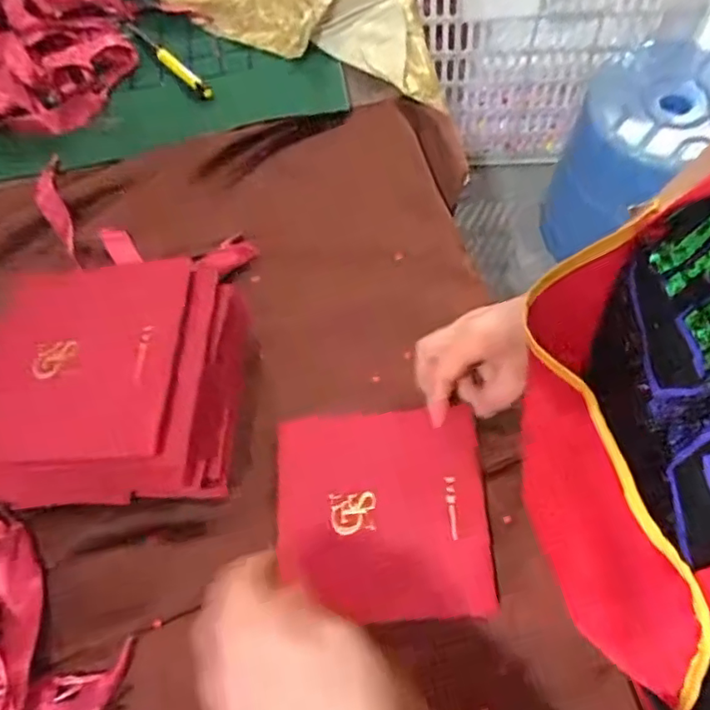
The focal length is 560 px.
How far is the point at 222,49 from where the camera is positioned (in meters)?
0.59

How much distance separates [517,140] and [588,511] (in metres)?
1.02

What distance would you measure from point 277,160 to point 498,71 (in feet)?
2.06

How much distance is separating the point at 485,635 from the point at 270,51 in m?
0.56

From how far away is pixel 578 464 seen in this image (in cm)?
28.3

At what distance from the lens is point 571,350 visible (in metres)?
0.29

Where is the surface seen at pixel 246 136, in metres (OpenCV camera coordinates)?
(-0.093, -0.190, 0.523)

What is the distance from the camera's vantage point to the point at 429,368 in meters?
0.38

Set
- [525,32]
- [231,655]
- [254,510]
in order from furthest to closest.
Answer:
[525,32] > [254,510] > [231,655]

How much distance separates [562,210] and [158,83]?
58.2cm

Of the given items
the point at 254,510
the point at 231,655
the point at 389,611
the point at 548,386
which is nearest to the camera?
the point at 231,655

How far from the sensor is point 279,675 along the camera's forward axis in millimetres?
224

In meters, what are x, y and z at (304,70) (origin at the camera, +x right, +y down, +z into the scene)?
(-0.047, -0.276, 0.580)

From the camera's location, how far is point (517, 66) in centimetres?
96.6

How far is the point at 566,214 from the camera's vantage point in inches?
33.69

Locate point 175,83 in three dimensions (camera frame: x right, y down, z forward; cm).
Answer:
(-16.7, -25.4, 56.9)

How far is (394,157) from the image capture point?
1.882 feet

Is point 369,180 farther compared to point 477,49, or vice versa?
point 477,49

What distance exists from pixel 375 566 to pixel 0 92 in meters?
0.54

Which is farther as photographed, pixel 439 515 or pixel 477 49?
pixel 477 49

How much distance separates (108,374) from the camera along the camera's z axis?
0.43 meters

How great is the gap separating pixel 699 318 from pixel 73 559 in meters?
0.40

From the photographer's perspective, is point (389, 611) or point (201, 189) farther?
point (201, 189)
